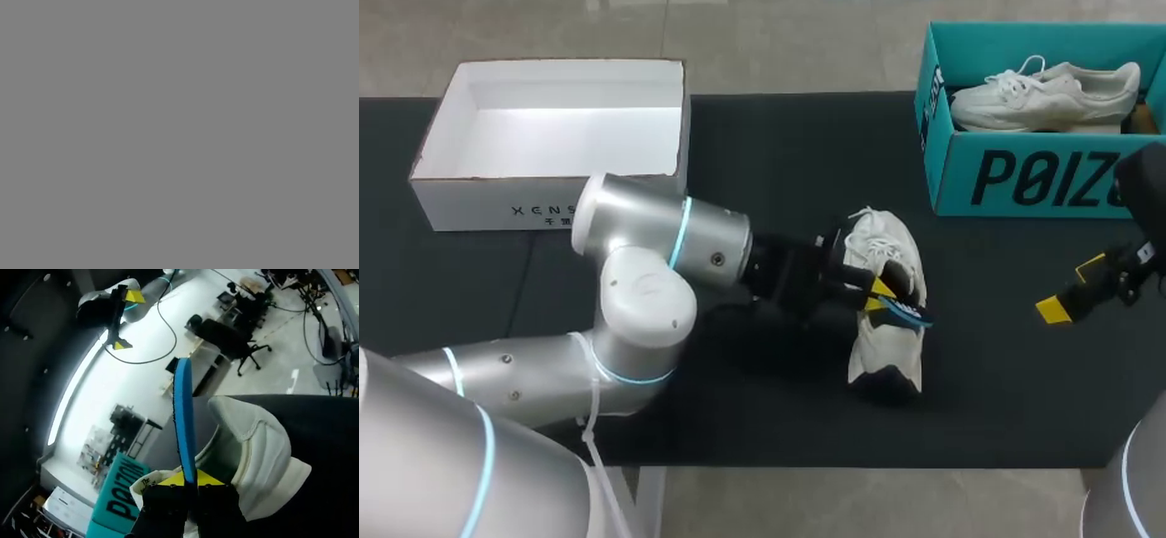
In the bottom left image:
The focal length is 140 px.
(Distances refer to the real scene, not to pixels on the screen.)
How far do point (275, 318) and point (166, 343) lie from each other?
2448 mm

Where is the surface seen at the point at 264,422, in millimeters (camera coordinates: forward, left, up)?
(101, -69, -14)

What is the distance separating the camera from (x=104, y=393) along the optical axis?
2.788 metres

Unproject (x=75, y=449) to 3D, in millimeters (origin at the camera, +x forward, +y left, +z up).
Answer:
(2637, 2559, -1030)

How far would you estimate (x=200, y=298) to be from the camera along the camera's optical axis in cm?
318.8

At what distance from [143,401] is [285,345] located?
2760 mm

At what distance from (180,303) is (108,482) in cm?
400.5

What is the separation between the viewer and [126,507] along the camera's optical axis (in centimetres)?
27.5

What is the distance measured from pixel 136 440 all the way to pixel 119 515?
2359mm

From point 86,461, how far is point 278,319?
5147 mm

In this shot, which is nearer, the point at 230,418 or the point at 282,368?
the point at 230,418

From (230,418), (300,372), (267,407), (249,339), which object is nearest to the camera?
(230,418)

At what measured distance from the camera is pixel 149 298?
0.423 meters

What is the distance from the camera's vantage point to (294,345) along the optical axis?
1.222 metres

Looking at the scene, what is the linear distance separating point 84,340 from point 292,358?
3.653m

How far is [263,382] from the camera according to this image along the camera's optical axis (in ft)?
4.743

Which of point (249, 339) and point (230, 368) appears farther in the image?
point (230, 368)

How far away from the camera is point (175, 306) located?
3.074 m

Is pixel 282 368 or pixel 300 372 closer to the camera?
pixel 300 372

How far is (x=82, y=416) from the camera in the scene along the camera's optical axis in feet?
8.816

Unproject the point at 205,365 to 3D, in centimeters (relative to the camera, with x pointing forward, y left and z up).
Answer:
(331.7, -61.0, 91.8)

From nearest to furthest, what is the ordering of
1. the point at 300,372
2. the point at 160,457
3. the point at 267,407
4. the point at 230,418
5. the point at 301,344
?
the point at 230,418
the point at 267,407
the point at 160,457
the point at 300,372
the point at 301,344

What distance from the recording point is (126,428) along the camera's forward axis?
2523mm
